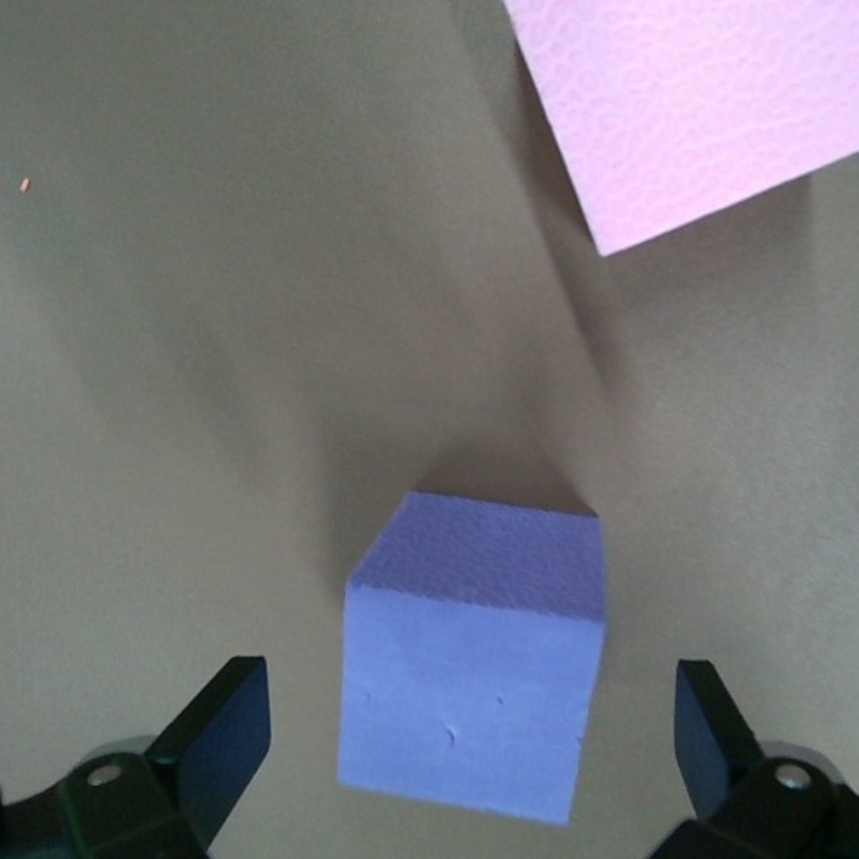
[INFO] lateral correction for the pink block @ (686, 106): right
[INFO] gap fingertips the purple block @ (476, 598) (inches): 1
[INFO] the pink block @ (686, 106) depth (from camera) (inches): 5
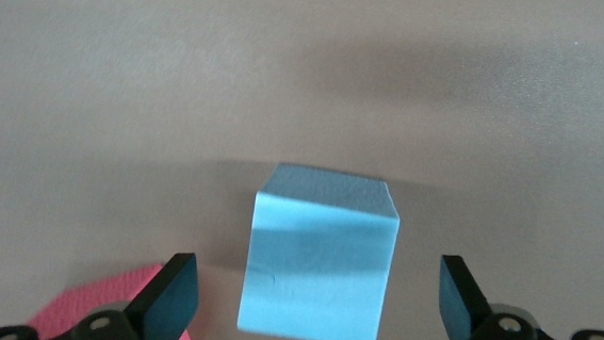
[INFO] lateral correction for the pink block @ (77, 302): left
[INFO] the pink block @ (77, 302) depth (from camera) (inches): 9
